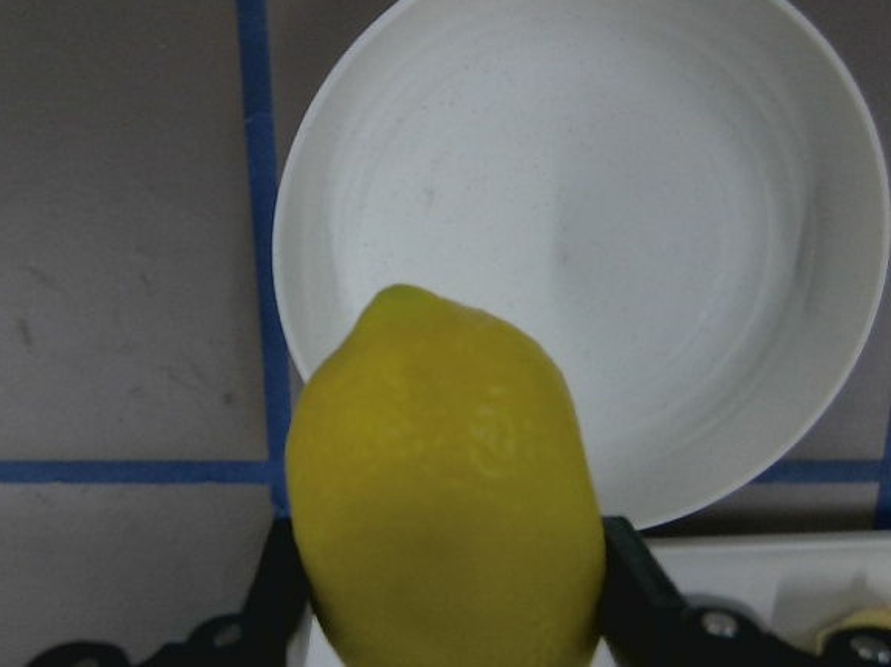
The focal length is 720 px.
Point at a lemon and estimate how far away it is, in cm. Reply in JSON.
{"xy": [447, 520], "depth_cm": 12.2}
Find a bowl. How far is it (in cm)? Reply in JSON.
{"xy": [591, 137], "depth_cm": 24.7}
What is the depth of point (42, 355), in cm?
27.3
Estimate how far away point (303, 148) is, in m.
0.23
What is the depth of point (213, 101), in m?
0.25
